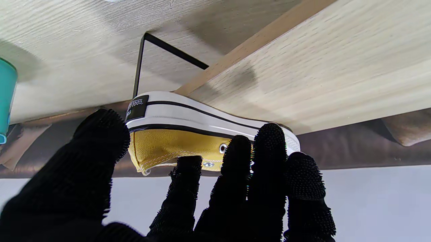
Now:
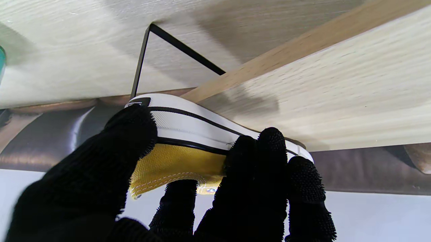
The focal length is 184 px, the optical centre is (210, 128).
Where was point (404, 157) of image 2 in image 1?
[385, 133]
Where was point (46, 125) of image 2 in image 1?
[57, 135]
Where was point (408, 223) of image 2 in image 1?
[393, 192]
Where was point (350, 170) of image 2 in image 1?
[337, 150]
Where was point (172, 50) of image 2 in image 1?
[166, 54]
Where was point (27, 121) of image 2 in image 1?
[38, 133]
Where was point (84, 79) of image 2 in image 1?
[89, 88]
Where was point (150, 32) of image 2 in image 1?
[145, 40]
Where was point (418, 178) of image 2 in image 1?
[398, 150]
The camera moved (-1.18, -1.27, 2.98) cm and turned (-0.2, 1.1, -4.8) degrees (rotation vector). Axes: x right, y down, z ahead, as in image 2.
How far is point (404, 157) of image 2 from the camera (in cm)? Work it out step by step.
In image 1: (385, 133)
Lens distortion: small
Corrected for the turn = (385, 133) rotated by (0.2, -1.1, 4.8) degrees = (377, 146)
Disparity in x = 377 - 404 = -27 px
Pixels from centre = 377 - 210 = 167 px
Depth = (focal length * move right - pixels from centre * move ahead) / disparity = (184 * (-1.18) - 167 * 2.98) / (-27) = (-217.12 - 497.66) / (-27) = -714.78 / (-27) = 26.5 cm
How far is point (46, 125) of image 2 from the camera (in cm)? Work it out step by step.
In image 1: (57, 135)
Lens distortion: small
Corrected for the turn = (57, 135) rotated by (0.2, -1.1, 4.8) degrees = (51, 121)
Disparity in x = 51 - 46 = 5 px, too small to triangulate
Estimated depth: about 56.1 cm
